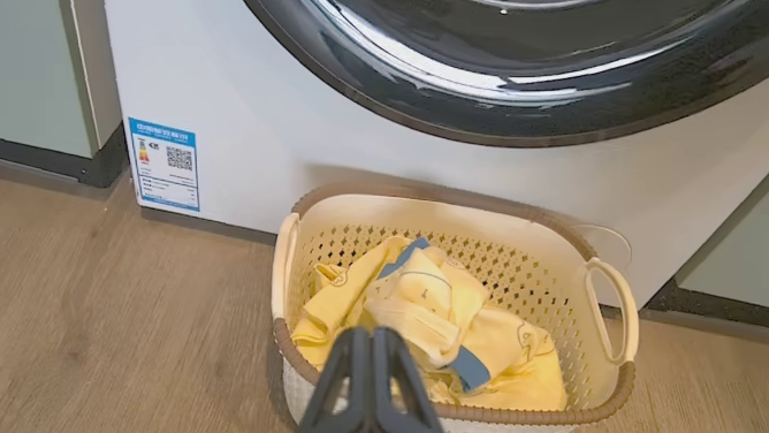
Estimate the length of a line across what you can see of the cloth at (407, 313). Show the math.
Real size ~ 21.9 cm
Opposite edges: (317, 288), (556, 354)
Size in the image = sqrt((556 - 317)**2 + (354 - 288)**2) = 248 px
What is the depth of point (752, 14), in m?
0.360
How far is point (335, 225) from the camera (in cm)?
54.0
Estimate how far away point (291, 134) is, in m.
0.525
